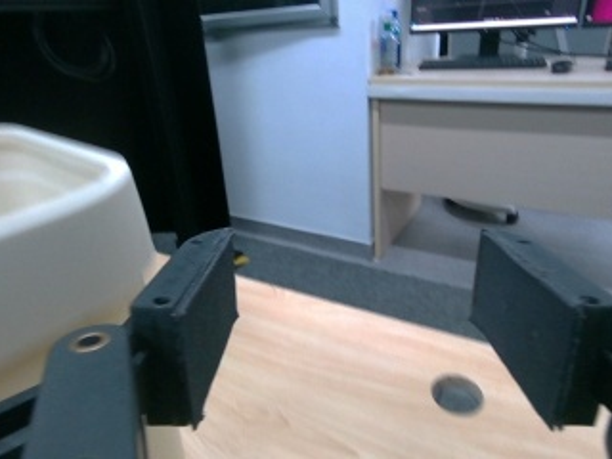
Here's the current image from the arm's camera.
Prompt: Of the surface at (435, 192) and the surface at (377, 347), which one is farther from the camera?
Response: the surface at (435, 192)

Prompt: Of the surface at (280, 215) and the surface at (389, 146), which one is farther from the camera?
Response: the surface at (280, 215)

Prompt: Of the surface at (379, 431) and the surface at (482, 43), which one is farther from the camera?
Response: the surface at (482, 43)

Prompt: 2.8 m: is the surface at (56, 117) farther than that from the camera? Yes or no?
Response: no

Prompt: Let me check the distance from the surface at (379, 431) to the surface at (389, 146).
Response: approximately 1.26 m

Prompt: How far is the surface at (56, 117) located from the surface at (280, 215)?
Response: approximately 0.95 m

